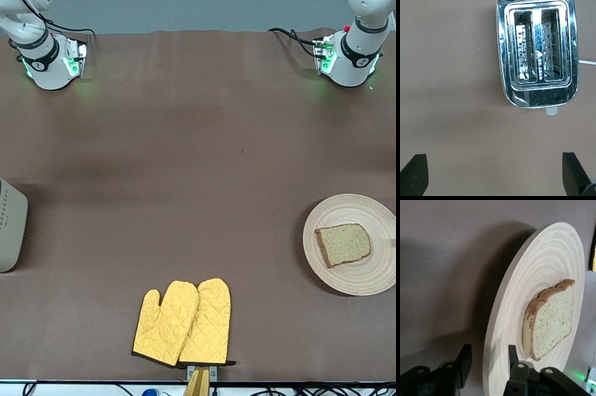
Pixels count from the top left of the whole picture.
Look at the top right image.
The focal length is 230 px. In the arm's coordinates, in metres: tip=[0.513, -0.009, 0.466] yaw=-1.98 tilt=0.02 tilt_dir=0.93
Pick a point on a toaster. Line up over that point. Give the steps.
Toaster: pixel (537, 59)
Going straight down, the gripper lands at: (507, 87)
Gap right in the picture ~ 0.059 m
Gap up in the picture ~ 0.055 m
Picture right, in the arm's axes = (cos(yaw), sin(yaw)) = (cos(-1.98), sin(-1.98)) = (-0.398, -0.917)
Picture up, in the arm's axes = (-sin(yaw), cos(yaw)) = (0.917, -0.398)
Move = gap right * picture right + gap up * picture up = 0.059 * (-0.398, -0.917) + 0.055 * (0.917, -0.398) = (0.027, -0.076) m
New position = tip + move = (0.513, -0.009) + (0.027, -0.076) = (0.540, -0.085) m
Distance to move = sqrt(0.027**2 + (-0.076)**2) = 0.081 m
Lined up already (within 0.02 m)? 0.081 >= 0.02, so no
